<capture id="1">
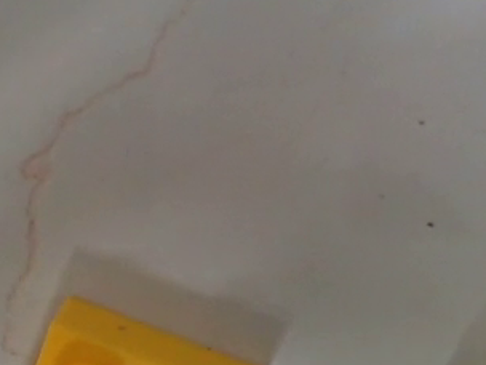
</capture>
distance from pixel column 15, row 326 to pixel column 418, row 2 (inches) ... 2.8
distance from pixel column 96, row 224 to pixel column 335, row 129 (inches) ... 1.4
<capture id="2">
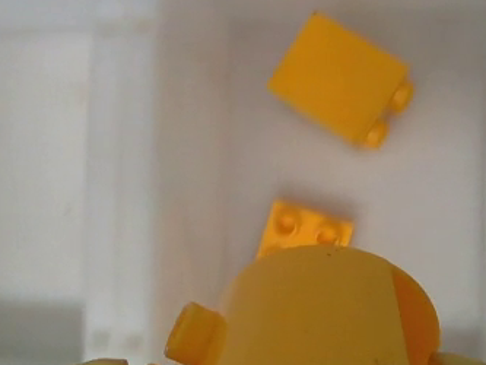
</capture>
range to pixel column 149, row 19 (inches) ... 6.4
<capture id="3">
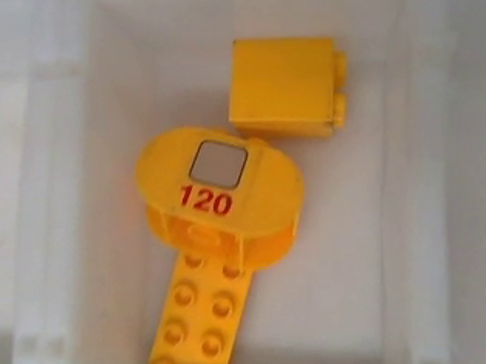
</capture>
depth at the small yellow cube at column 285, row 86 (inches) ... 9.0
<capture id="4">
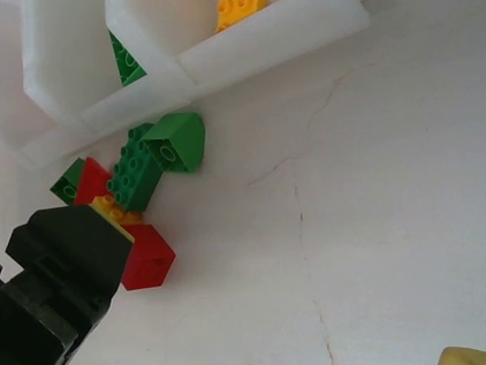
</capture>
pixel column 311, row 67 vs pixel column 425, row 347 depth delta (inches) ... 1.9
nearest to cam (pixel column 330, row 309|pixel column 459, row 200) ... pixel column 459, row 200
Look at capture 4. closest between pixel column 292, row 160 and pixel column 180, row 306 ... pixel column 292, row 160
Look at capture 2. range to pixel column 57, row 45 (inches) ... 10.0
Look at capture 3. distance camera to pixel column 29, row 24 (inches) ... 8.6
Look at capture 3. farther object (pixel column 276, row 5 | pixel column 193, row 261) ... pixel column 193, row 261
